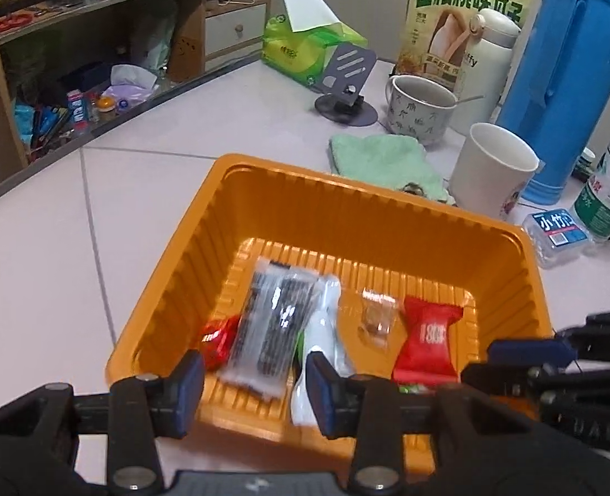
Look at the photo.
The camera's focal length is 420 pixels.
Input: Estimate the true distance between the blue thermos at (574, 69) and the snack box at (462, 1).
Output: 0.22 metres or so.
Input: The red packet at (428, 342) is how far from the orange plastic tray at (355, 208)?
Output: Close to 0.12 metres.
Input: Quick one: the tissue pack at (307, 45) or the small red candy at (216, 342), which is farther out from the camera?
Output: That would be the tissue pack.
